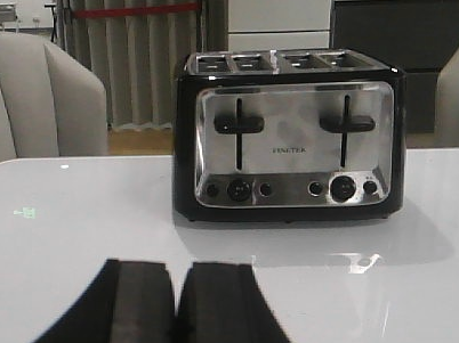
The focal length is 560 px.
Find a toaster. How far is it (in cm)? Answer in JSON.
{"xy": [288, 135], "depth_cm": 61.3}
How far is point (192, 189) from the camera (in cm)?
63.2
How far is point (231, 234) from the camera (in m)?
0.625
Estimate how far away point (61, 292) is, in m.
0.516
